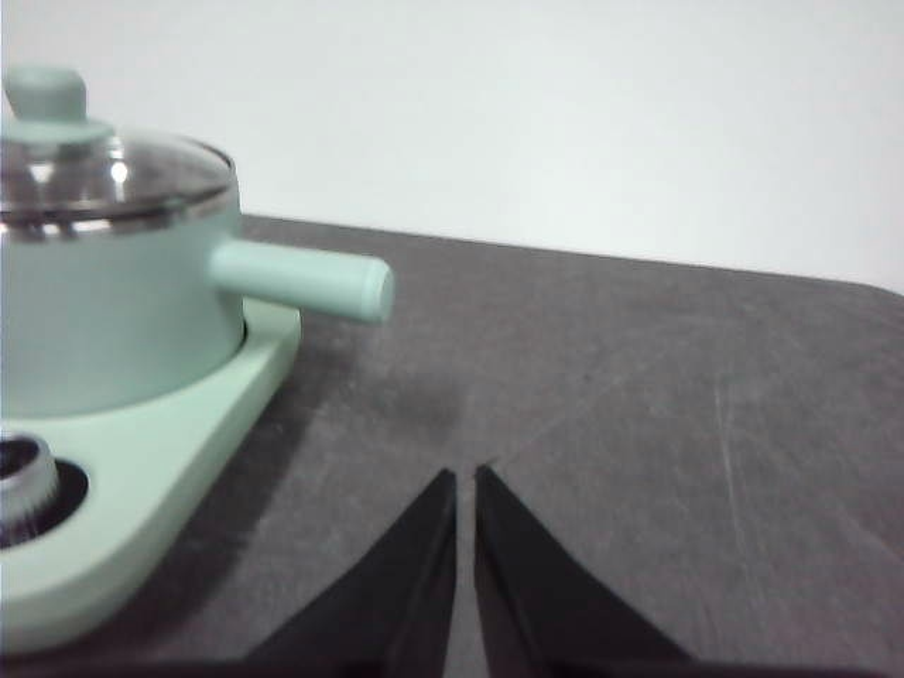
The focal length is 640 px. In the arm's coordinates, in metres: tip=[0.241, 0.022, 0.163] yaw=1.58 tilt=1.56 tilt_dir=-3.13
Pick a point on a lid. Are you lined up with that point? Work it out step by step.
Lid: pixel (74, 168)
Going straight down, the gripper lands: below the image
Error right in the image ~ -0.163 m
Error up in the image ~ 0.170 m
Image right, in the arm's axes = (cos(yaw), sin(yaw)) = (cos(1.58), sin(1.58)) = (-0.009, 1.000)
Image up, in the arm's axes = (-sin(yaw), cos(yaw)) = (-1.000, -0.009)
Move = error right * image right + error up * image up = -0.163 * (-0.009, 1.000) + 0.170 * (-1.000, -0.009) = (-0.169, -0.165) m
Target = tip + move = (0.241, 0.022) + (-0.169, -0.165) = (0.072, -0.143) m
Length of the move = sqrt((-0.169)**2 + (-0.165)**2) = 0.236 m
Lined up (within 0.02 m)? 0.236 >= 0.02, so no
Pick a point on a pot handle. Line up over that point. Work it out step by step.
Pot handle: pixel (349, 286)
Going straight down, the gripper lands: below the image
Error right in the image ~ -0.051 m
Error up in the image ~ 0.175 m
Image right, in the arm's axes = (cos(yaw), sin(yaw)) = (cos(1.58), sin(1.58)) = (-0.009, 1.000)
Image up, in the arm's axes = (-sin(yaw), cos(yaw)) = (-1.000, -0.009)
Move = error right * image right + error up * image up = -0.051 * (-0.009, 1.000) + 0.175 * (-1.000, -0.009) = (-0.175, -0.053) m
Target = tip + move = (0.241, 0.022) + (-0.175, -0.053) = (0.066, -0.031) m
Length of the move = sqrt((-0.175)**2 + (-0.053)**2) = 0.183 m
Lined up before the move (within 0.02 m)? 0.183 >= 0.02, so no
